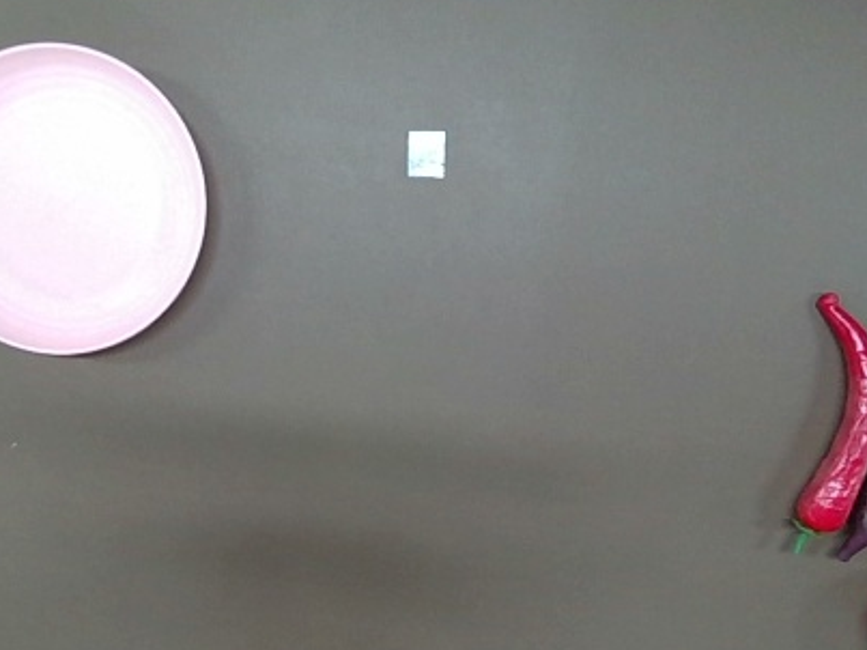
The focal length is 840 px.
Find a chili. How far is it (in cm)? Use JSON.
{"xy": [846, 422], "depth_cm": 55.1}
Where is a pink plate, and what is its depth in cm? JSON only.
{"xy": [54, 201], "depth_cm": 56.1}
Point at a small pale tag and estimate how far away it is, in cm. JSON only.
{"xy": [429, 153], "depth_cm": 55.2}
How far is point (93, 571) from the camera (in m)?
0.602
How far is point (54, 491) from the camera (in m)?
0.595
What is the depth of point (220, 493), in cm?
59.1
